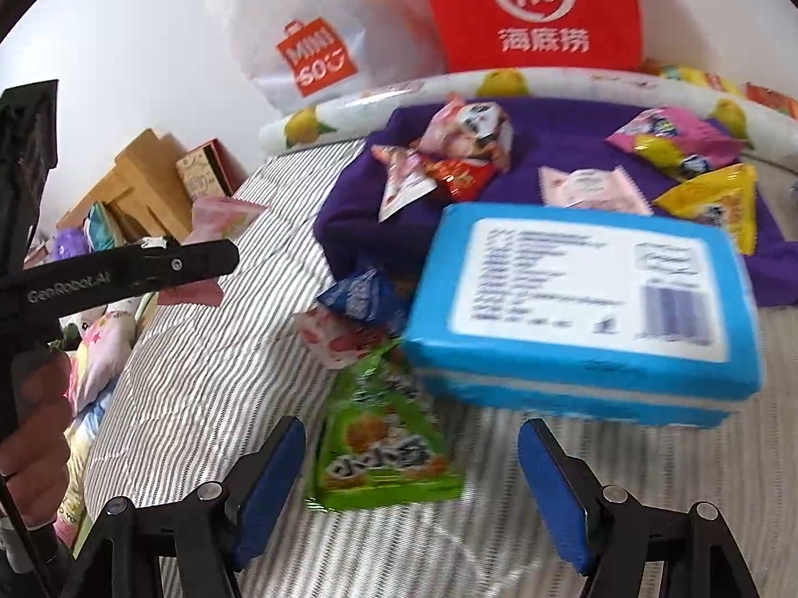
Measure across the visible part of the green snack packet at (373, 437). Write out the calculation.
True span ≈ 5.7 cm
Endpoints: (315, 459), (436, 414)
Apparent span = √((436 - 315)² + (459 - 414)²) = 129 px
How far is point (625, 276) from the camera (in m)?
0.121
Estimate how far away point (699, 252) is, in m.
0.115
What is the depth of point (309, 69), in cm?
32.7
